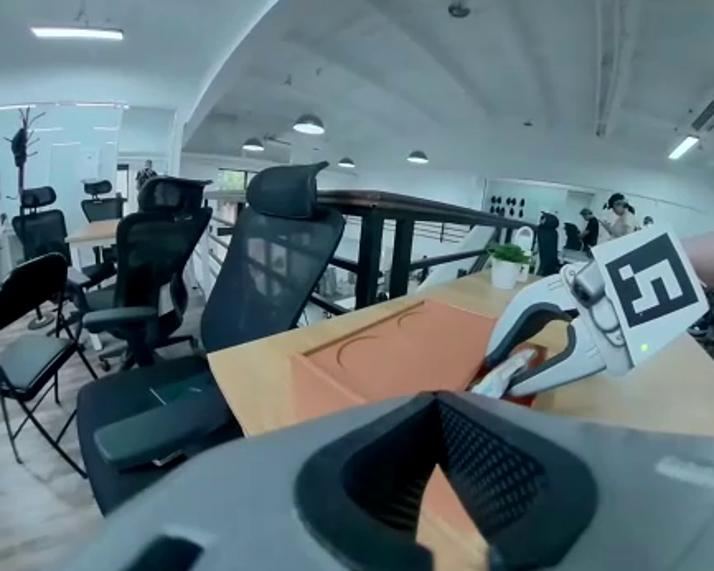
**Order the spot at (370, 86) and the spot at (587, 88) by distance to the camera: which is closest?**
spot at (587, 88)

**What's the distance from my viewpoint to the spot at (450, 325) in millimeters? Number only.**
316

**Let me know how far beyond the spot at (409, 324) the spot at (441, 58) sits along the viewing direction. Use millimeters. Number only.**
2688

**In this image, is the spot at (376, 223) over 370 millimeters away from the camera?**
yes

**Compute the norm of the vector from the spot at (450, 325) to the spot at (376, 223). Use millimeters. Number only.**
467

**What's the depth to the spot at (263, 187) in millimeters? Number only.**
782

